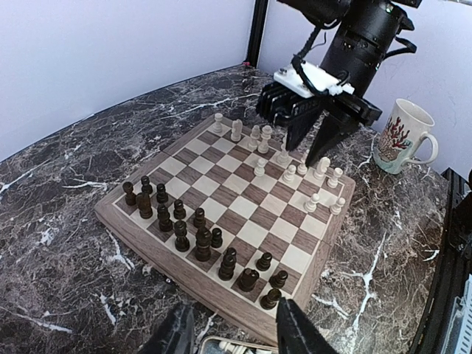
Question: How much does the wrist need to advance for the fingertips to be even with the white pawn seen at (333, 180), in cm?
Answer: 27.1

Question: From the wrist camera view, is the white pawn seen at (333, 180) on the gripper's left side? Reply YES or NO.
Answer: NO

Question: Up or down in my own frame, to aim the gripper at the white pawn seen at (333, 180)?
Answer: down

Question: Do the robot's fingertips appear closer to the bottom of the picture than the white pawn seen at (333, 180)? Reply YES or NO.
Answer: YES

